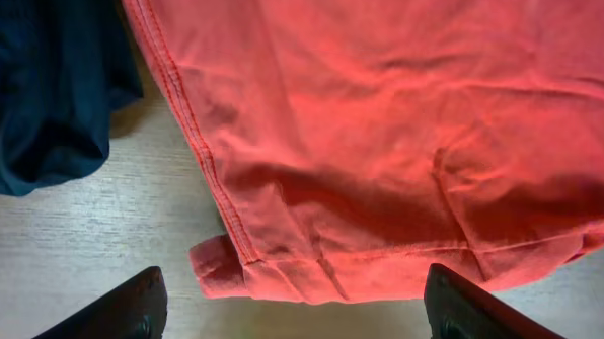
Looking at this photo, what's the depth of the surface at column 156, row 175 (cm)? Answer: 19.0 cm
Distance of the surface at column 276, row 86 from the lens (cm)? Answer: 16.2 cm
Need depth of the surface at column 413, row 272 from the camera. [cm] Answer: 19.1 cm
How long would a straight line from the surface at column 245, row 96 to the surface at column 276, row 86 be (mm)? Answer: 16 mm
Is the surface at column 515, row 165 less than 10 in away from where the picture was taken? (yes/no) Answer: Yes
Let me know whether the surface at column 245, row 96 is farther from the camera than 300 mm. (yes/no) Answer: No
